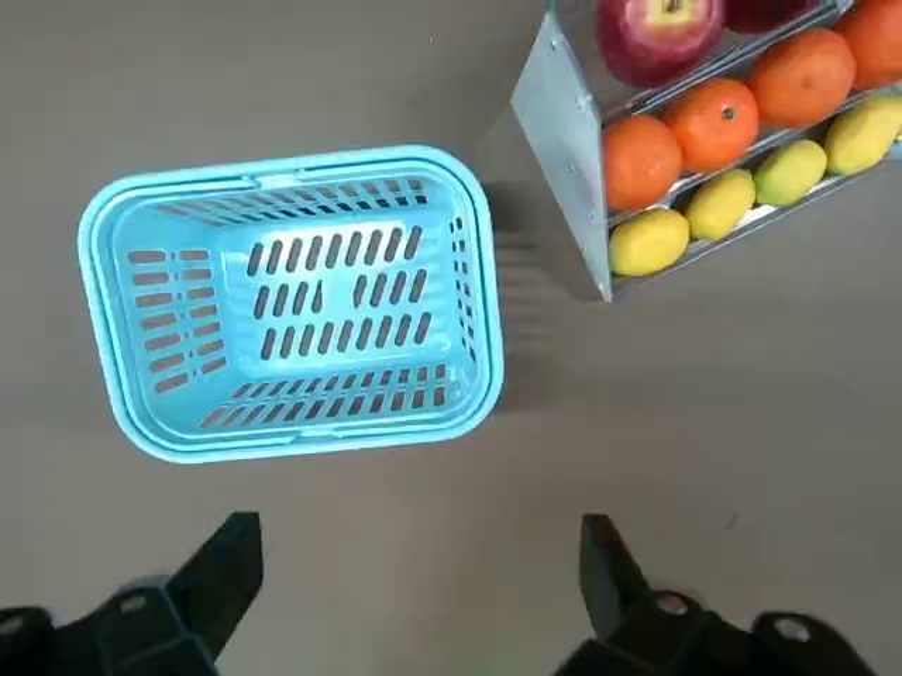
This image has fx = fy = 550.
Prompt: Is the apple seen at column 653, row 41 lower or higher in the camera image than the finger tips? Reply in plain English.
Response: In the camera image, the apple seen at column 653, row 41 appears higher than the finger tips.

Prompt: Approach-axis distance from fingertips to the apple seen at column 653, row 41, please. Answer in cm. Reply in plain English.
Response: Roughly 20 cm ahead of the tips.

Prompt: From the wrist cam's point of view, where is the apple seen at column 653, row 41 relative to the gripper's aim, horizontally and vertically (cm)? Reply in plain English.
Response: 12 cm right and 21 cm up.

